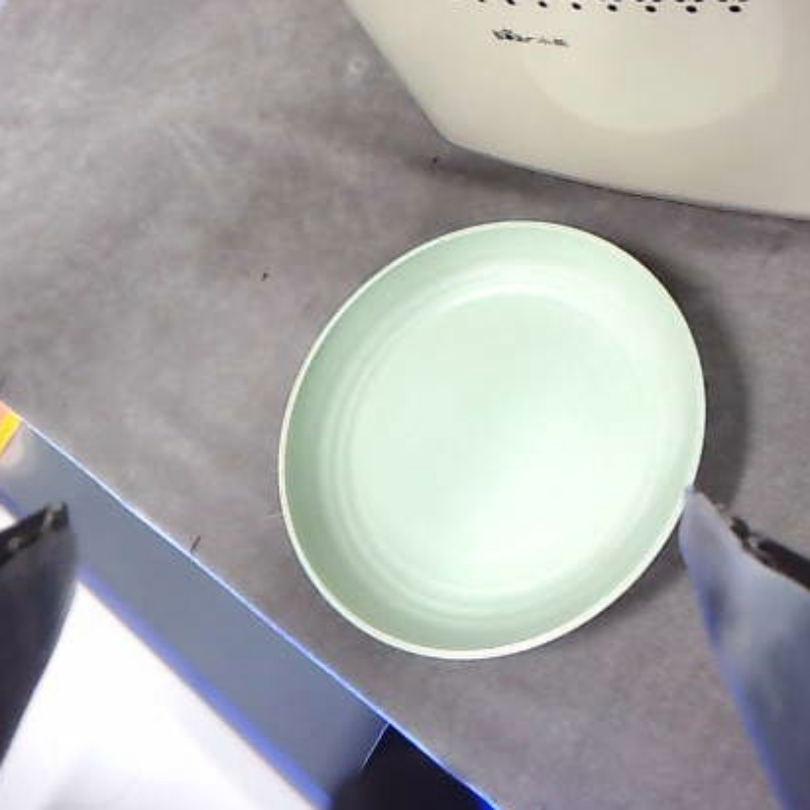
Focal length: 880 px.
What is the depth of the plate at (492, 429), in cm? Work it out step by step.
Actual span ≈ 19.5 cm
Opposite edges: (389, 644), (593, 236)
Apparent span = √((593 - 389)² + (644 - 236)²) = 456 px
Depth = focal length · actual span / apparent span = 880 · 19.5 / 456 = 37.6 cm
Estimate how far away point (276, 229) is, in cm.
52.8
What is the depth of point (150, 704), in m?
0.436
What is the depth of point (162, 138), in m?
0.619
